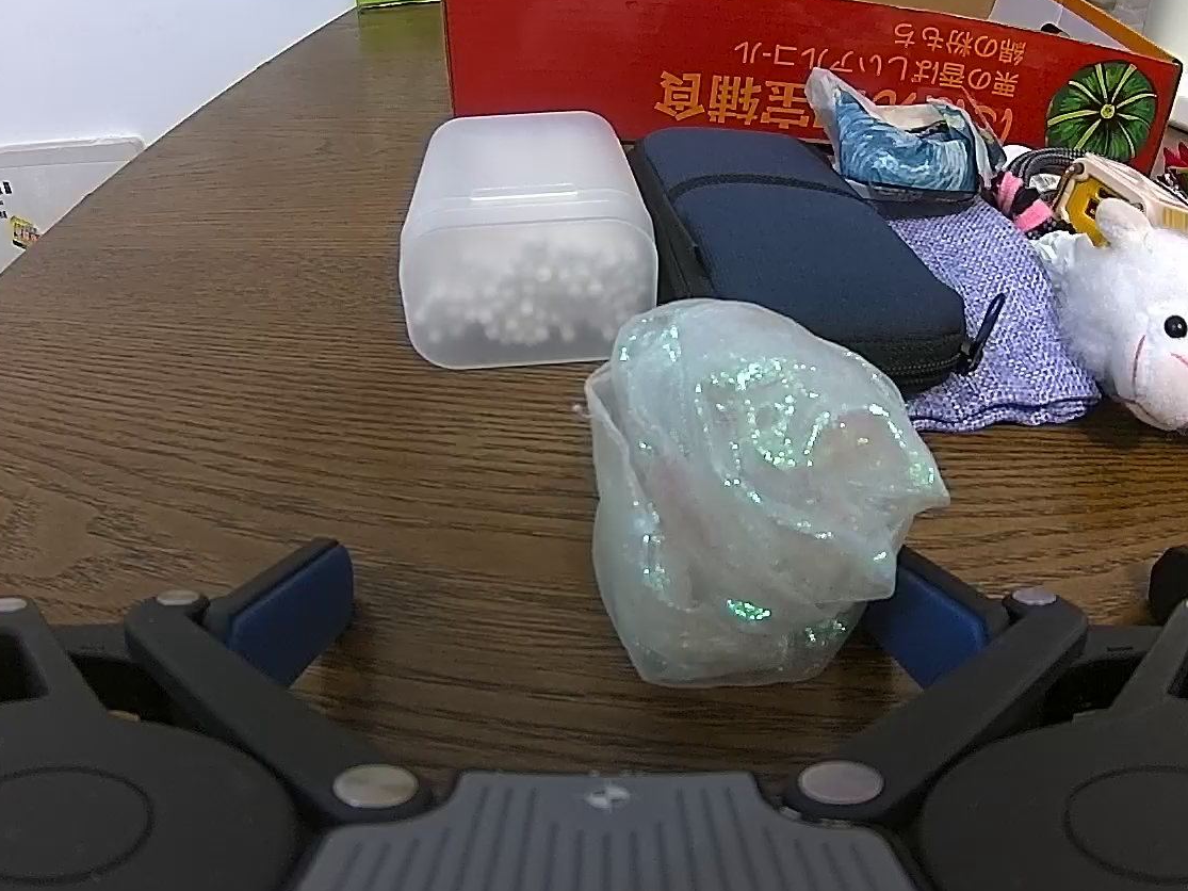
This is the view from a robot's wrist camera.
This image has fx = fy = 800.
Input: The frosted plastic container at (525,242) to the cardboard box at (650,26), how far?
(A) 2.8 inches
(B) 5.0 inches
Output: (B) 5.0 inches
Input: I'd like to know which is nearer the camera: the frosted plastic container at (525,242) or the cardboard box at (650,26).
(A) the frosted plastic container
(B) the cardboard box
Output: (A) the frosted plastic container
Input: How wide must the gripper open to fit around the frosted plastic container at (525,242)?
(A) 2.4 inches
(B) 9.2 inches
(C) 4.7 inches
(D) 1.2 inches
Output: (A) 2.4 inches
